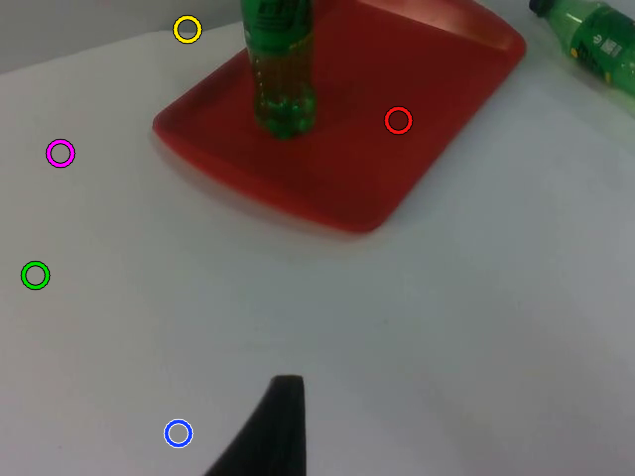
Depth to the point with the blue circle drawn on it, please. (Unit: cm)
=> Maybe 40.7 cm.
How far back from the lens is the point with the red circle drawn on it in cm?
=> Its depth is about 61.2 cm.
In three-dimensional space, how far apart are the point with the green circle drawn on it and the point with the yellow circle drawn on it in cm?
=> I get 38.5 cm.
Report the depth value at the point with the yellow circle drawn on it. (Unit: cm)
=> Approximately 74.2 cm.
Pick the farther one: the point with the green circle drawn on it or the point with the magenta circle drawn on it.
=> The point with the magenta circle drawn on it is more distant.
